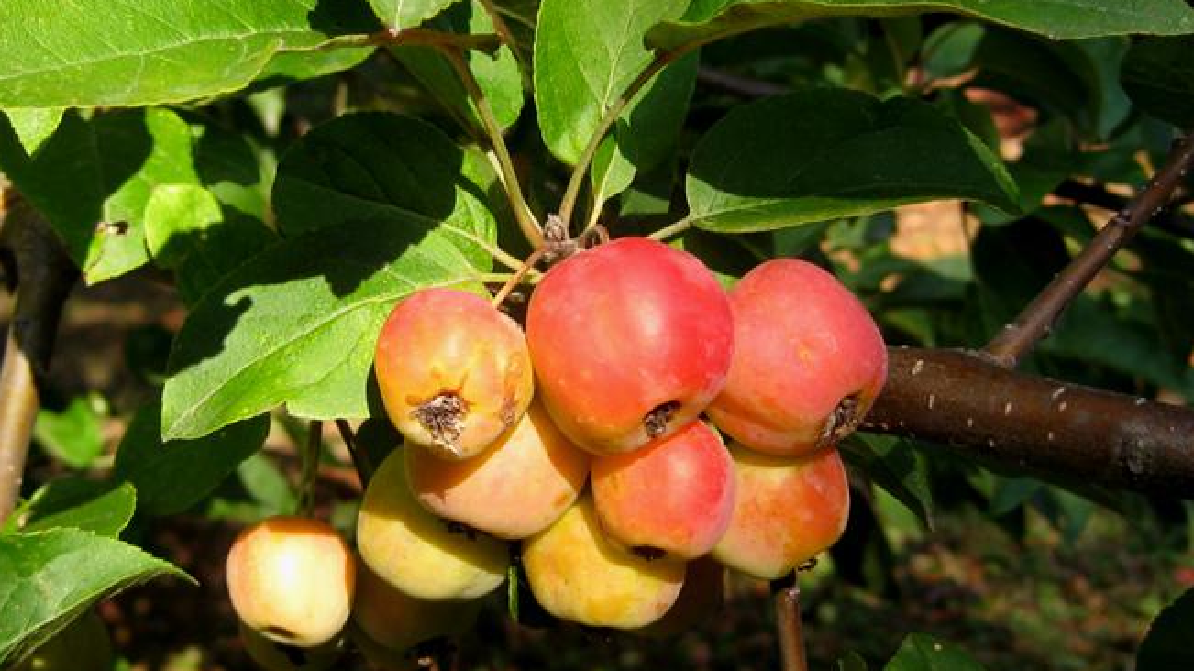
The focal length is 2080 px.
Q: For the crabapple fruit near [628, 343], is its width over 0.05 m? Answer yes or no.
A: No
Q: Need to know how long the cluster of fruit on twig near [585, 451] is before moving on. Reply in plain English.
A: It's about 0.102 m long.
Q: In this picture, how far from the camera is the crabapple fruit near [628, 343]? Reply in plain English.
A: I'd say 0.288 m.
